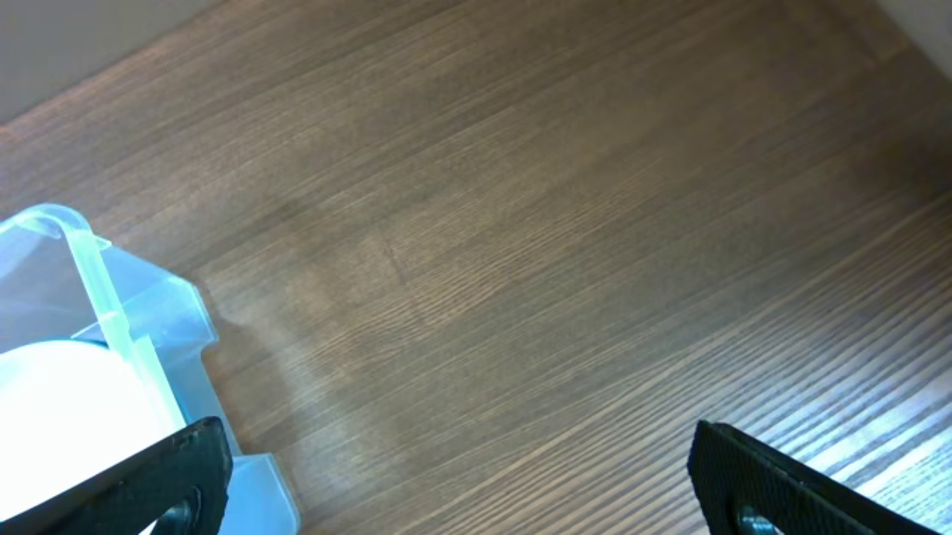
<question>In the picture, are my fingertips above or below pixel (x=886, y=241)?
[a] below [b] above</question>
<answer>[a]</answer>
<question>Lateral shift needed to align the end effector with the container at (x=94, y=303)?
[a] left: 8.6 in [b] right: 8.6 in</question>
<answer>[a]</answer>
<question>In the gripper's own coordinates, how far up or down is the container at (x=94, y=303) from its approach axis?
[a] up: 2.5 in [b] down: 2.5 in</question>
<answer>[b]</answer>
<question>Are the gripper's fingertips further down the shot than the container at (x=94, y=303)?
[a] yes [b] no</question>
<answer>[a]</answer>
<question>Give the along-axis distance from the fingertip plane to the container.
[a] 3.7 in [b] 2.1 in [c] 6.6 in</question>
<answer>[c]</answer>
